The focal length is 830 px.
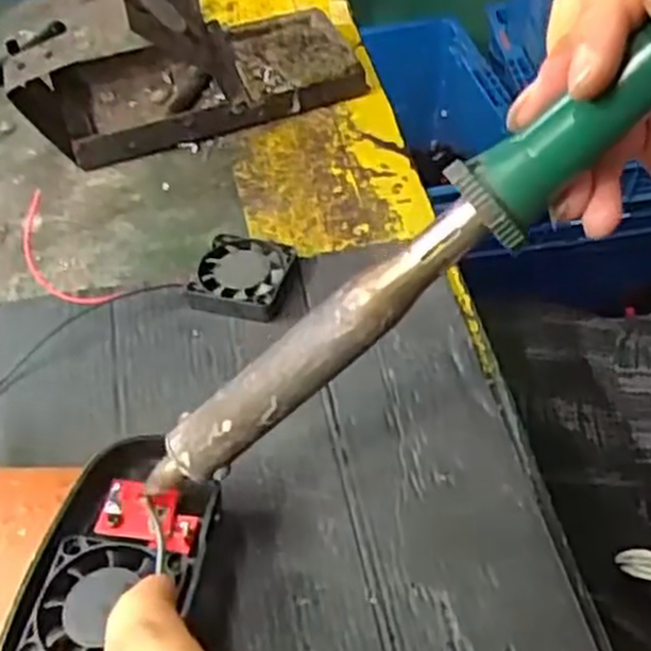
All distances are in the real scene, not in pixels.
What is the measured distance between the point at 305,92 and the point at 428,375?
19.3cm

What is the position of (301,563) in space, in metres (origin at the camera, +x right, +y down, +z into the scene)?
(-0.008, 0.084, 0.297)

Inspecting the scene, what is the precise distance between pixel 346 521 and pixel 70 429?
11.9cm

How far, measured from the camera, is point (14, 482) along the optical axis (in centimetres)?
30.5

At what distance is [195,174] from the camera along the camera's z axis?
442mm

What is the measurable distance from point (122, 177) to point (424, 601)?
0.268m

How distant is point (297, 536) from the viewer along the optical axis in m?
0.304

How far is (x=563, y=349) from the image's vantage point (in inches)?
16.39

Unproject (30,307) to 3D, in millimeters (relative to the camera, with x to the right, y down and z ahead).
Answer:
(-128, -8, 382)

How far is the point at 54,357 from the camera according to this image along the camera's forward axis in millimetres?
362

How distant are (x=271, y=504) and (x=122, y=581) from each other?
64 mm

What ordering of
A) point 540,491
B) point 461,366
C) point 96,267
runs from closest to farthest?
point 540,491
point 461,366
point 96,267

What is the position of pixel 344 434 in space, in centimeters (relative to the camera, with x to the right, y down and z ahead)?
(0.8, 4.3, 32.9)

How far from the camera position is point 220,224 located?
0.417 meters

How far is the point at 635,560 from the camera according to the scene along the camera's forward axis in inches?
14.38

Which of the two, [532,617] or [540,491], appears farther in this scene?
[540,491]

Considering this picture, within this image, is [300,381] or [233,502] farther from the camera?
[233,502]

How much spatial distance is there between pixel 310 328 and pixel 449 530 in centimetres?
9.9

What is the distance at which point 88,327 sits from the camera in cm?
36.7

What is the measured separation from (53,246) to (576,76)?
0.912ft

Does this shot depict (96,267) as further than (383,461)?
Yes

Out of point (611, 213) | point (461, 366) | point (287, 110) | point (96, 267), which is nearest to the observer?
point (611, 213)

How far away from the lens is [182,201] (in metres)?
0.429
